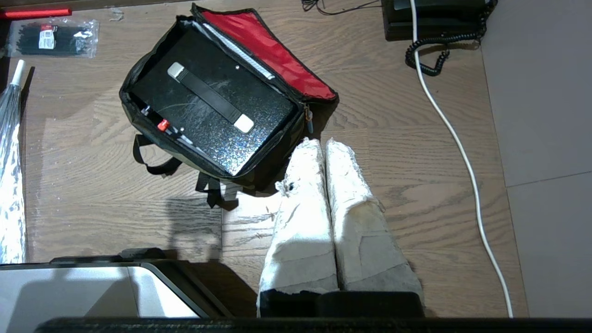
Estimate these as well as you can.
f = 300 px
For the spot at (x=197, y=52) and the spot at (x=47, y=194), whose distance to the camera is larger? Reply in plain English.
I think the spot at (x=47, y=194).
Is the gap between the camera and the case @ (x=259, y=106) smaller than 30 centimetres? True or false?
False
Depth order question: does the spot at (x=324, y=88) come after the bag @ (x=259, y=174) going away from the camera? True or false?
True
